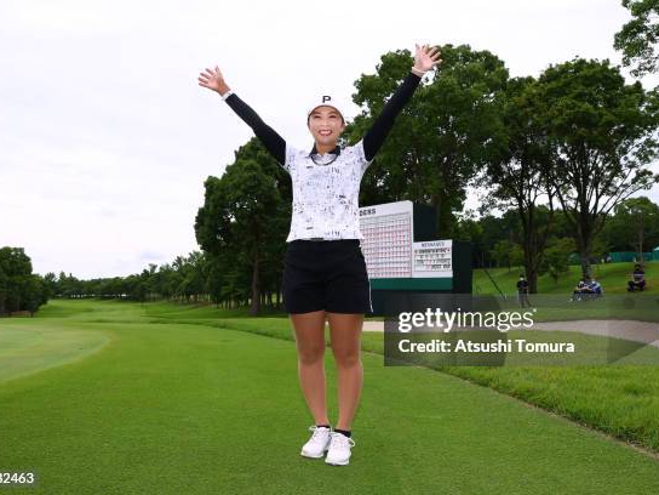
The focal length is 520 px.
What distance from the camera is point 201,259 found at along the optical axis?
57904 mm

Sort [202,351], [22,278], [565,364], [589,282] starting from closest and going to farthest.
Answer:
[565,364], [202,351], [589,282], [22,278]

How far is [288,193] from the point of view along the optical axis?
38.1 metres

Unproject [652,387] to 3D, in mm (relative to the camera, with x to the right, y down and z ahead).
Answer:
(3614, 1567, 5953)

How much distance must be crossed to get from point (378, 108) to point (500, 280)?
3910 centimetres

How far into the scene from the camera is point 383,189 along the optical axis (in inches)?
1447

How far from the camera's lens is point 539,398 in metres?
5.47

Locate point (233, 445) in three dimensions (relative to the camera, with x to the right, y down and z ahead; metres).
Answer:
(-0.67, 1.38, 3.65)

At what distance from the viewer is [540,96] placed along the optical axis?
2743cm

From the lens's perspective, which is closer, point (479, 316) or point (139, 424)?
point (139, 424)

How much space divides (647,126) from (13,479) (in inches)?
1141

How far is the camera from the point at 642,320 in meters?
12.5

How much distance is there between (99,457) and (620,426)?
13.2 ft

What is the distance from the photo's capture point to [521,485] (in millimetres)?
3046

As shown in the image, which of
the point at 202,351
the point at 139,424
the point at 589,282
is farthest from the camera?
the point at 589,282

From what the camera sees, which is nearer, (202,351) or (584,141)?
(202,351)

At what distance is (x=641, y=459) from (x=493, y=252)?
56825 millimetres

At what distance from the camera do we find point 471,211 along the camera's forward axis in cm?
3624

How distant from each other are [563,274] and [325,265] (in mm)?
53963

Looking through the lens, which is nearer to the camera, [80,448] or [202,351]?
[80,448]

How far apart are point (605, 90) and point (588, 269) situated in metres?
8.96

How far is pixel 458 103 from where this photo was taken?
25.9 metres

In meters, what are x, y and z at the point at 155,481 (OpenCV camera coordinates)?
(-1.00, 1.34, 2.98)
